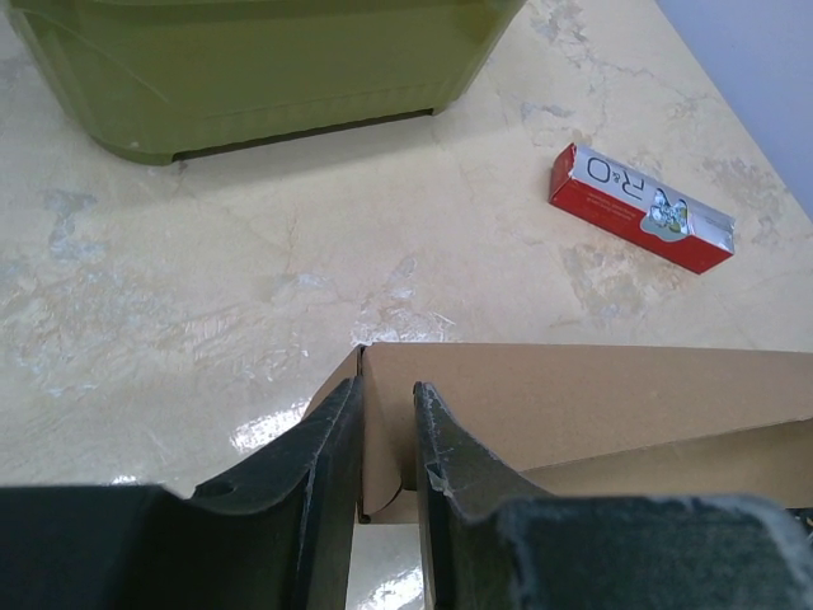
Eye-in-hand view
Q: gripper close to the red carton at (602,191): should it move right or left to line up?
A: right
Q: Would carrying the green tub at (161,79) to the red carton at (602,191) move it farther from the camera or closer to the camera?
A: farther
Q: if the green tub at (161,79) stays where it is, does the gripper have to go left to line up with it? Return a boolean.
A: True
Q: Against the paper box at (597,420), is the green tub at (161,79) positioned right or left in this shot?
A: left
